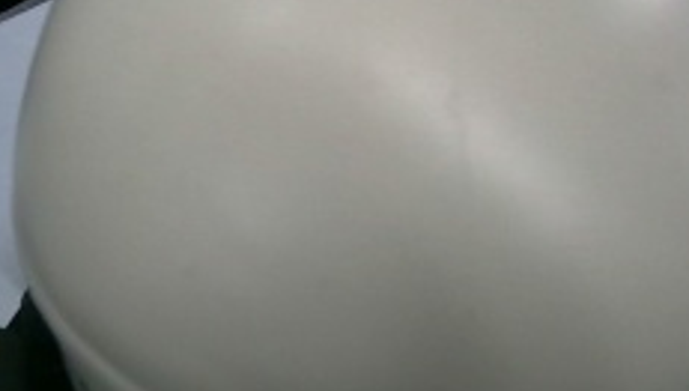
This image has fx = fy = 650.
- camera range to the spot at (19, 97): 17 inches.
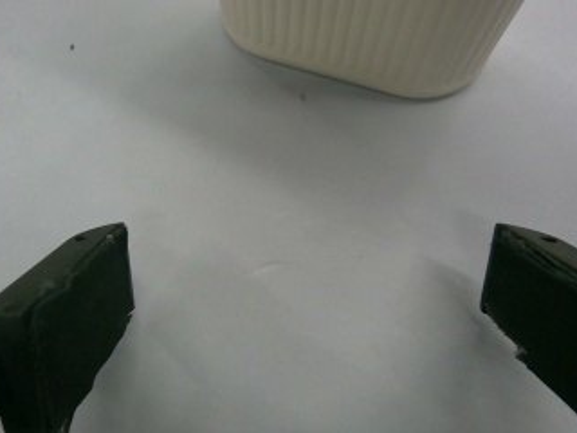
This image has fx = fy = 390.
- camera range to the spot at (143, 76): 6 inches.
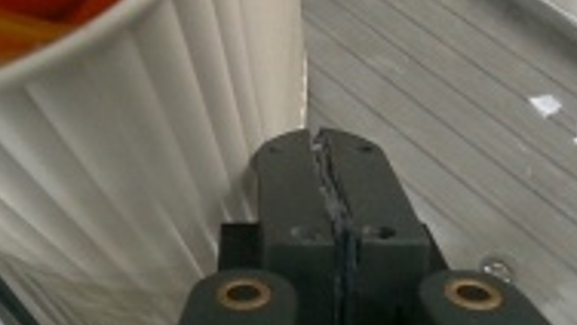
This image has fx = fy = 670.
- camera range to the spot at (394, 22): 8 inches.
